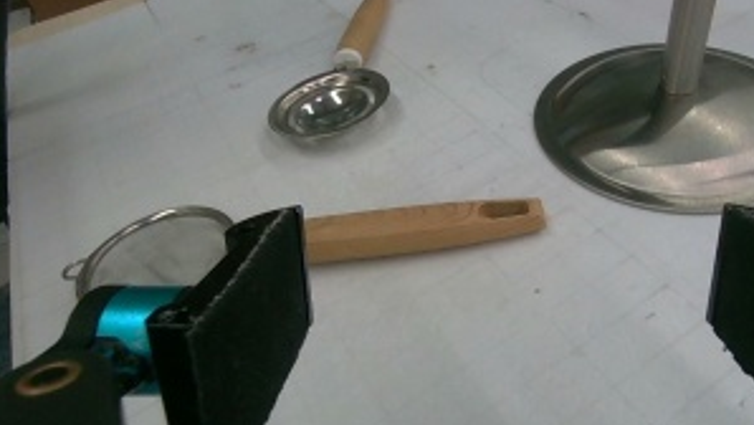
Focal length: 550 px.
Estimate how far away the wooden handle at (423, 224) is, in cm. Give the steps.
True size ≈ 1.9 cm
Opposite edges: (422, 205), (426, 248)
Apparent size = sqrt((426 - 422)^2 + (248 - 205)^2) = 43 px
Depth = focal length * true size / apparent size = 550 * 1.9 / 43 = 24.3 cm
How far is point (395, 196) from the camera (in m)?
0.28
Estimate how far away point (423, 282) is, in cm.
23.6
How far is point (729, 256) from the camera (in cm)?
9.5
